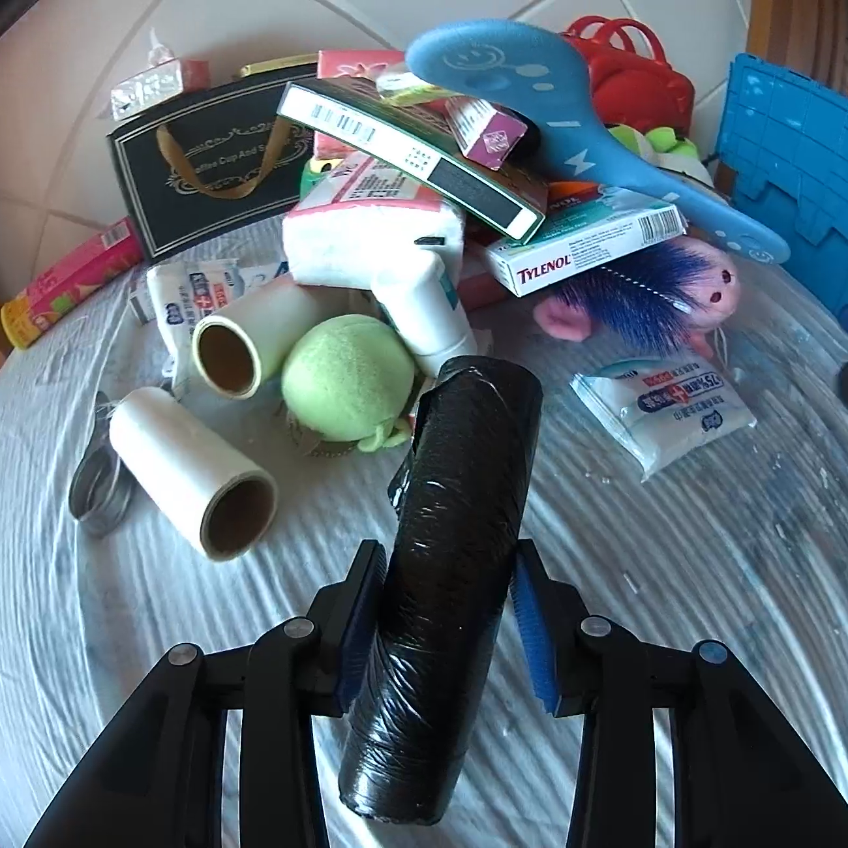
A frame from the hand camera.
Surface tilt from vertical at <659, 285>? 35 deg
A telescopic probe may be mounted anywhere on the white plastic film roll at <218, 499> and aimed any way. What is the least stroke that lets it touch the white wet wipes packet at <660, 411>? 16.6 centimeters
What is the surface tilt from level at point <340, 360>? 27 deg
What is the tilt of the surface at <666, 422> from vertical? 71 deg
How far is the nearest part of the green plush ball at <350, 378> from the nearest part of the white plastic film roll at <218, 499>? 3.1 centimeters
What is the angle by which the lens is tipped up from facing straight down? 38 deg
